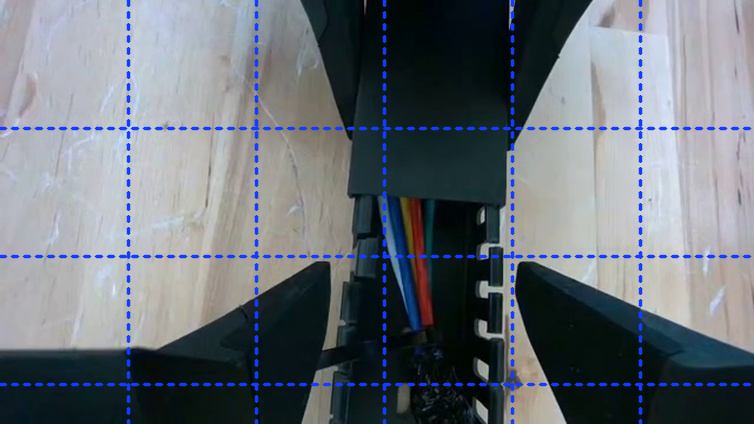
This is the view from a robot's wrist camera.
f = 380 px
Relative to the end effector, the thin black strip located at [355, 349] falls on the left.
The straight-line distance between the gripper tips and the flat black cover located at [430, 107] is 0.058 m.
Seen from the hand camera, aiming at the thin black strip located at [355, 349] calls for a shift down.
